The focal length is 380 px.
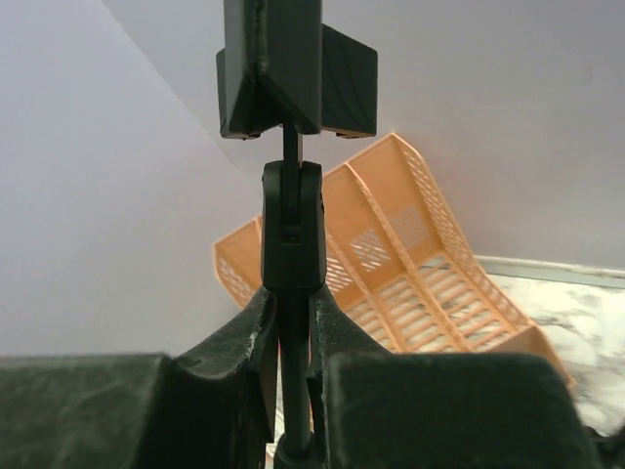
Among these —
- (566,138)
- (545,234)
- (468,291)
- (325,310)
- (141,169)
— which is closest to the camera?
(325,310)

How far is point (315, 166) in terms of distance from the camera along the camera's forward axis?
0.115 meters

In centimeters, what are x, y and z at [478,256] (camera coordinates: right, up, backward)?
(29.3, -3.5, -68.9)

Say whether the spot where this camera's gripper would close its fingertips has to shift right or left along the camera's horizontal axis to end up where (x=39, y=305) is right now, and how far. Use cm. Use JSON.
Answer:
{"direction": "left", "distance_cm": 42.7}

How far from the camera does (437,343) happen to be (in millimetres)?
604

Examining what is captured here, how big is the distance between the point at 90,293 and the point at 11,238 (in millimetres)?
143

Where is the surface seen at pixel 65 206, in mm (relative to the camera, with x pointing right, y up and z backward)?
(-404, 50, -613)

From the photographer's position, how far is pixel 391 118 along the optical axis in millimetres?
551

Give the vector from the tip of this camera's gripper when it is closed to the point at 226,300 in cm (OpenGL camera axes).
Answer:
(-19.4, -12.2, -70.8)

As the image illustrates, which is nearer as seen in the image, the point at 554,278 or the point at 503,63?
the point at 503,63

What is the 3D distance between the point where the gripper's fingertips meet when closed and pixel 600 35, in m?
0.408

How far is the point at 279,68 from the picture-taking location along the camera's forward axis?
9.1 cm

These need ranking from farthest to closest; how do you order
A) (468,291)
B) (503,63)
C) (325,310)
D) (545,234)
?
(468,291), (545,234), (503,63), (325,310)

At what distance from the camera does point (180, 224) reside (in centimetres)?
76.6

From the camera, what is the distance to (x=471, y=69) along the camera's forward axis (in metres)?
0.444

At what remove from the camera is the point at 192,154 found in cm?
77.9

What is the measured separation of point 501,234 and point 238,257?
0.427 m

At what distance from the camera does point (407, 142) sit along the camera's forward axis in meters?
0.568

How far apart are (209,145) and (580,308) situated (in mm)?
722

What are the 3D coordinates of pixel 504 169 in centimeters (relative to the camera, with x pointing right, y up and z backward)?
(26.0, 9.3, -52.4)

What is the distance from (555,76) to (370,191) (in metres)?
0.281

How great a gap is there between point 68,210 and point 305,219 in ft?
2.106

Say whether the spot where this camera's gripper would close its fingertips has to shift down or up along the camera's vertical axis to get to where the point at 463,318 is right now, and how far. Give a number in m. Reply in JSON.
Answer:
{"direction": "down", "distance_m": 0.110}

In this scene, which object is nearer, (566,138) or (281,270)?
(281,270)

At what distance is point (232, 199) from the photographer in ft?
2.815

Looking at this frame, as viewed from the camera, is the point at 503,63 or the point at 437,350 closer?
the point at 503,63

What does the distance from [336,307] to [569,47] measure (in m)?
0.424
